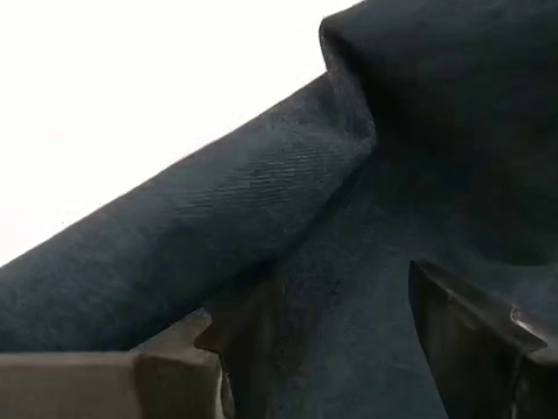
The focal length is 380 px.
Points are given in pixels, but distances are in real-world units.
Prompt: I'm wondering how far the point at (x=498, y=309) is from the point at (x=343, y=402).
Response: 6.1 centimeters

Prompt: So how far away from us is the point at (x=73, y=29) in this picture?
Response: 13.4 centimeters

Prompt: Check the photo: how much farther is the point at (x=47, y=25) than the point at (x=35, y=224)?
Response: 2.1 centimeters

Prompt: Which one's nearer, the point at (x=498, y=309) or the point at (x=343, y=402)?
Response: The point at (x=498, y=309)

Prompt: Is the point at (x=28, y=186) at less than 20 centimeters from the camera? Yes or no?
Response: Yes

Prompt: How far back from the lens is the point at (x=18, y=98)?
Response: 12.1 centimeters

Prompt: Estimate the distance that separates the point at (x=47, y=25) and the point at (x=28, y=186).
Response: 5.8 centimeters

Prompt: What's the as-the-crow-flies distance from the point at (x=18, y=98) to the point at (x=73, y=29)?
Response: 3.2 centimeters

